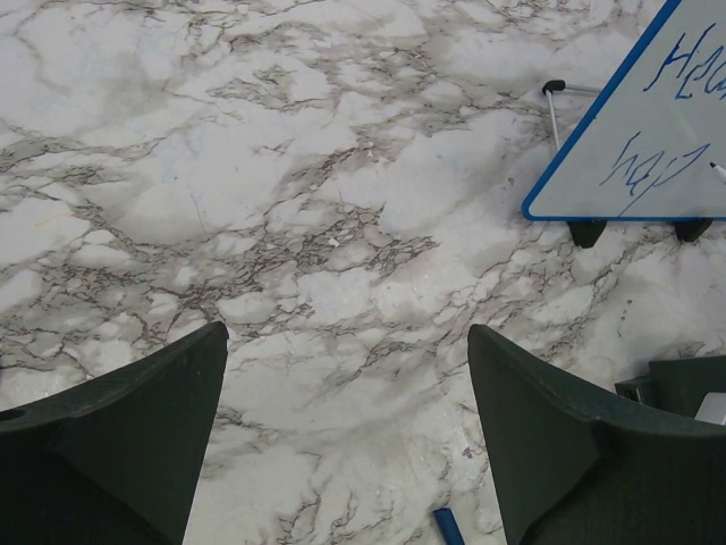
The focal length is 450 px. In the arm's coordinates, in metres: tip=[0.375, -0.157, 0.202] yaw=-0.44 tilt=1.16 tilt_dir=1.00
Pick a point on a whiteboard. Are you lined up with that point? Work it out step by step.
Whiteboard: pixel (633, 164)
Going straight down, the gripper lands at: (280, 369)
Gap right in the picture ≈ 0.263 m
Gap up in the picture ≈ 0.162 m
Picture right, in the arm's axes = (cos(yaw), sin(yaw)) = (cos(-0.44), sin(-0.44)) = (0.905, -0.426)
Picture up, in the arm's axes = (-sin(yaw), cos(yaw)) = (0.426, 0.905)
Move = gap right × picture right + gap up × picture up = 0.263 × (0.905, -0.426) + 0.162 × (0.426, 0.905) = (0.307, 0.035) m
Target = tip + move = (0.375, -0.157) + (0.307, 0.035) = (0.682, -0.122) m
Length of the move = √(0.307² + 0.035²) = 0.309 m
Lined up (within 0.02 m)? 0.309 ≥ 0.02, so no
